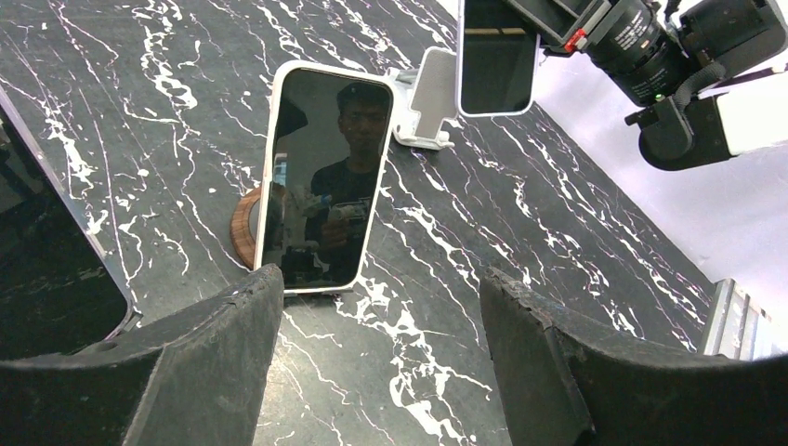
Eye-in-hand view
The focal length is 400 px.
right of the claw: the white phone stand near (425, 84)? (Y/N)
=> Y
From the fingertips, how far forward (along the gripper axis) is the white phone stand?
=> 0.296 metres
